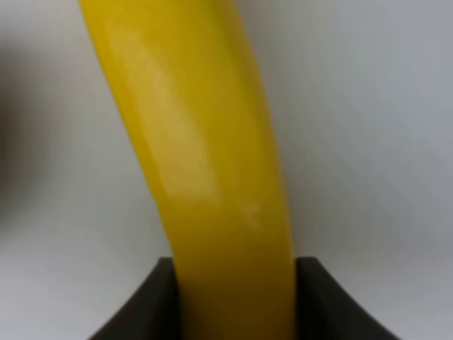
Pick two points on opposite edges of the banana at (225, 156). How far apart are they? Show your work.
Actual span ≈ 2.9 cm
Endpoints: (147, 182), (275, 141)
Span in pixels = √((275 − 147)² + (182 − 141)²) = 134 px
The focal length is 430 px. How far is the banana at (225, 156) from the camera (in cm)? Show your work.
Depth = focal length × actual span ÷ span in pixels = 430 × 2.9 ÷ 134 = 9.3 cm
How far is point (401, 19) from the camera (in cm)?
12.5
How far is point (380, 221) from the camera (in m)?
0.136
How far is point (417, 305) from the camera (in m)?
0.141
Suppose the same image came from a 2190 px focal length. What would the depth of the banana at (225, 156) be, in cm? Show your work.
Depth = focal length × actual span ÷ span in pixels = 2190 × 2.9 ÷ 134 = 47.4 cm
